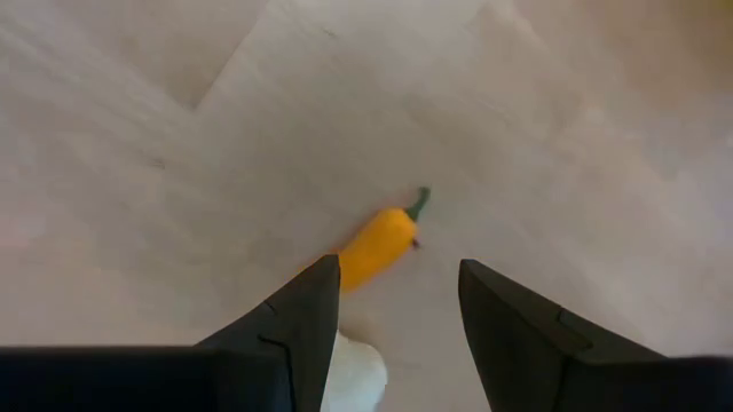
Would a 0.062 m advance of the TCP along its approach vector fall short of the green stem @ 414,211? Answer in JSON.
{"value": false}
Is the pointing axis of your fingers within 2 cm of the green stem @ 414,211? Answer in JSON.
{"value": true}
